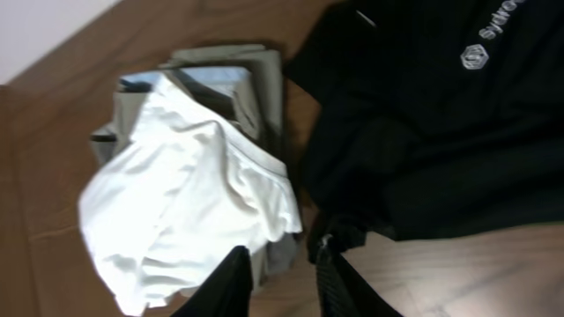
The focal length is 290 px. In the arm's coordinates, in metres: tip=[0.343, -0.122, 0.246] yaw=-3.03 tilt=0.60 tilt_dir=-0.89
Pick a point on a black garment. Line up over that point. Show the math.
Black garment: pixel (434, 162)
Where the gripper would land: (357, 198)
Error right in the picture ≈ 0.078 m
Error up in the picture ≈ 0.041 m
Picture right, in the arm's axes = (cos(yaw), sin(yaw)) = (cos(-3.03), sin(-3.03)) = (-0.994, -0.111)
Picture up, in the arm's axes = (-sin(yaw), cos(yaw)) = (0.111, -0.994)
Move = error right × picture right + error up × picture up = 0.078 × (-0.994, -0.111) + 0.041 × (0.111, -0.994) = (-0.073, -0.049) m
Target = tip + move = (0.343, -0.122) + (-0.073, -0.049) = (0.270, -0.171) m
Distance to move = √((-0.073)² + (-0.049)²) = 0.088 m
Lined up to begin with (within 0.02 m)? 0.088 ≥ 0.02, so no
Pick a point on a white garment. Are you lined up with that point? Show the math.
White garment: pixel (189, 197)
Where the gripper would land: (357, 198)
Error right in the picture ≈ -0.160 m
Error up in the picture ≈ 0.001 m
Picture right, in the arm's axes = (cos(yaw), sin(yaw)) = (cos(-3.03), sin(-3.03)) = (-0.994, -0.111)
Picture up, in the arm's axes = (-sin(yaw), cos(yaw)) = (0.111, -0.994)
Move = error right × picture right + error up × picture up = -0.160 × (-0.994, -0.111) + 0.001 × (0.111, -0.994) = (0.159, 0.017) m
Target = tip + move = (0.343, -0.122) + (0.159, 0.017) = (0.502, -0.105) m
Distance to move = √(0.159² + 0.017²) = 0.160 m
Lined up (within 0.02 m)? 0.160 ≥ 0.02, so no
